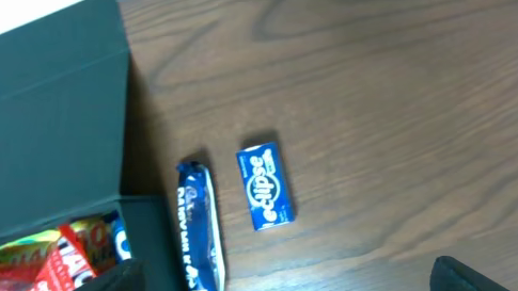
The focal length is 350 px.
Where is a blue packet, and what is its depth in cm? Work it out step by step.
Pixel: (266, 187)
Endpoints: (255, 146), (275, 225)
Size in the image = sqrt((275 - 255)^2 + (225 - 146)^2) = 81 px
Physical size ≈ 7.7 cm
Distance from the camera = focal length * physical size / size in the image = 350 * 7.7 / 81 = 33.3 cm
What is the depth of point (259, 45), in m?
0.36
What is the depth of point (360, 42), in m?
0.34
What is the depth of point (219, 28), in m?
0.37
